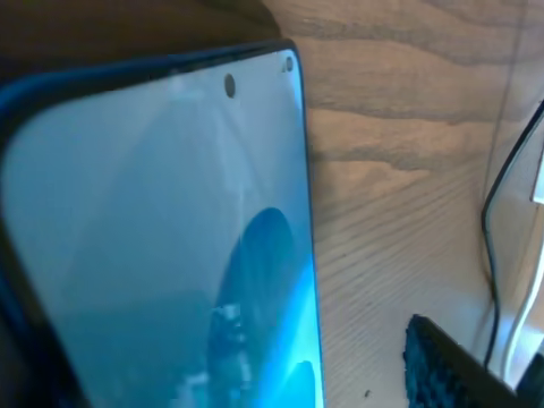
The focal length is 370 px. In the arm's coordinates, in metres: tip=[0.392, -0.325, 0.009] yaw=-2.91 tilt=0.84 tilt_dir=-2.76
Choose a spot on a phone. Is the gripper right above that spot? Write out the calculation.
Phone: pixel (129, 185)
Going straight down, the gripper lands at: (287, 319)
Gap right in the image ≈ -0.035 m
Gap up in the image ≈ 0.046 m
Image right, in the arm's axes = (cos(yaw), sin(yaw)) = (cos(-2.91), sin(-2.91)) = (-0.973, -0.230)
Image up, in the arm's axes = (-sin(yaw), cos(yaw)) = (0.230, -0.973)
Move = gap right · image right + gap up · image up = -0.035 · (-0.973, -0.230) + 0.046 · (0.230, -0.973) = (0.045, -0.037) m
New position = tip + move = (0.392, -0.325) + (0.045, -0.037) = (0.437, -0.362) m
Distance to move = √(0.045² + (-0.037)²) = 0.058 m
Lined up (within 0.02 m)? 0.058 ≥ 0.02, so no
